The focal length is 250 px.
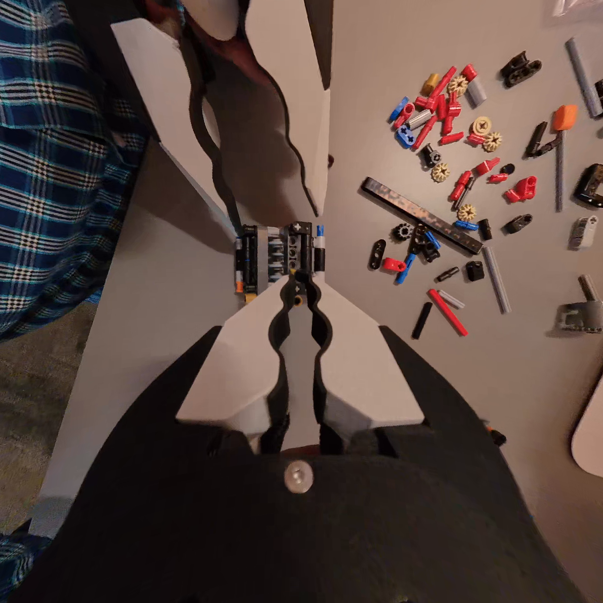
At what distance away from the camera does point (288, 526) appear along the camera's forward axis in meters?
0.043

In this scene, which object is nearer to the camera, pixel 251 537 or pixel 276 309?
pixel 251 537

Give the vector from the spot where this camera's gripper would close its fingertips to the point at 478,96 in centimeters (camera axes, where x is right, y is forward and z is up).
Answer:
(12.4, 2.5, 12.9)

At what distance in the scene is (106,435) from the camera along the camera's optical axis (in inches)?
8.62

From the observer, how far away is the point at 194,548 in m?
0.041

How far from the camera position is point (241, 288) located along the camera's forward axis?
0.193 metres

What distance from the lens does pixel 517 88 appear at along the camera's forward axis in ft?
0.598

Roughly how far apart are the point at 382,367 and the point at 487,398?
0.650 ft

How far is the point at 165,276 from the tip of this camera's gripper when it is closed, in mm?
121

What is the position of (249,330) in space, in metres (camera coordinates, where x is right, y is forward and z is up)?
(-0.019, 0.092, -0.010)

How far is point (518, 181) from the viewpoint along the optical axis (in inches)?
7.47

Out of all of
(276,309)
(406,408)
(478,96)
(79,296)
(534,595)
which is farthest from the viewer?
(79,296)

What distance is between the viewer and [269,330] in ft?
0.302

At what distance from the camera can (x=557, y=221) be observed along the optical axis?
0.635ft

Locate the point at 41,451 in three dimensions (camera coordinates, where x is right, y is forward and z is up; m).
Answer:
(-1.062, 1.035, -0.612)

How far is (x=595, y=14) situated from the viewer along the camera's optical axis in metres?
0.175

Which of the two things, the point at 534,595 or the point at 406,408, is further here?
the point at 406,408

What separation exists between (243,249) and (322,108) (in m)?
0.099

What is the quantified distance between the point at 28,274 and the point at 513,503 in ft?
0.767

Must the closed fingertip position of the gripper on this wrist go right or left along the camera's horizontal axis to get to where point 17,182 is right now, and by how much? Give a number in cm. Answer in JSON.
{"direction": "left", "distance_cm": 14.4}

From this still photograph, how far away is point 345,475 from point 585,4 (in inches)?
12.93

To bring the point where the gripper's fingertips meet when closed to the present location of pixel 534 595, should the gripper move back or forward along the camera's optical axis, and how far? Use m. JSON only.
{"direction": "back", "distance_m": 0.116}

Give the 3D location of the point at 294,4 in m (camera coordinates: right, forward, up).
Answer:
(-0.003, 0.097, 0.114)

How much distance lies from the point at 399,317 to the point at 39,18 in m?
0.268

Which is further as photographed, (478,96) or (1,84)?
(478,96)

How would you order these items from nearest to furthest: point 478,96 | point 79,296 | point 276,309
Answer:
1. point 276,309
2. point 478,96
3. point 79,296

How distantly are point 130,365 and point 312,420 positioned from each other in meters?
0.160
